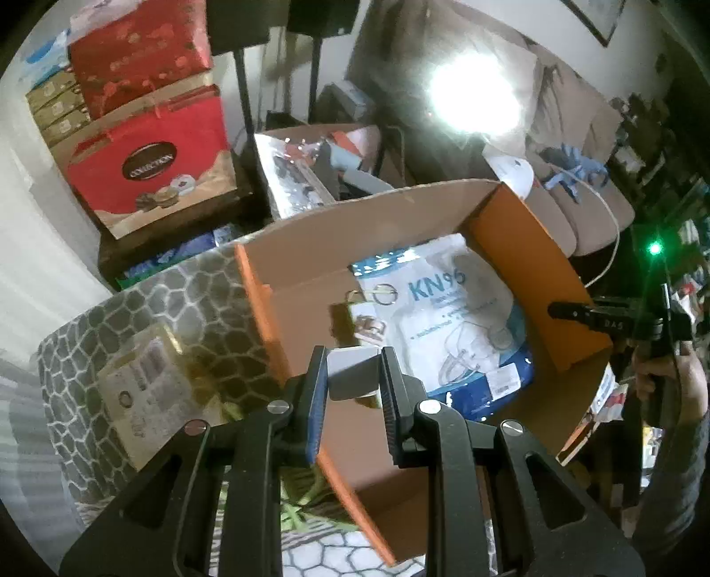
### Can you tell me which is farther away, the surface at (206, 385) or the surface at (448, 123)?
surface at (448, 123)

### What is the direct line distance between the surface at (335, 60) and the surface at (206, 385)? Give it in cm. Just the number.
104.7

### Would you say the surface at (323, 480) or the surface at (448, 259) is farther from the camera?
surface at (448, 259)

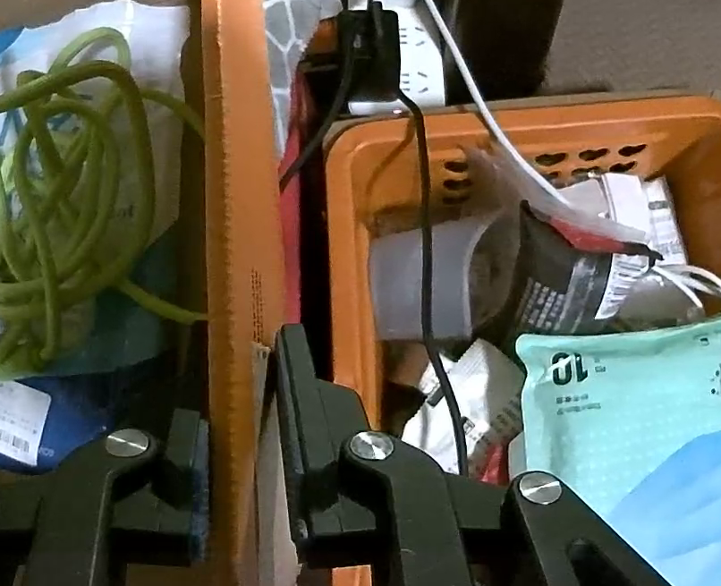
### Can you tell me which is farther away, the surface at (495, 421) or the surface at (192, 316)?
surface at (495, 421)

### What is the direct line distance between the surface at (378, 408) and the surface at (567, 242)? Give it in cm. Just the number.
12.6

### Would you say the surface at (469, 234) or the surface at (567, 242) is farther from the camera?
surface at (469, 234)

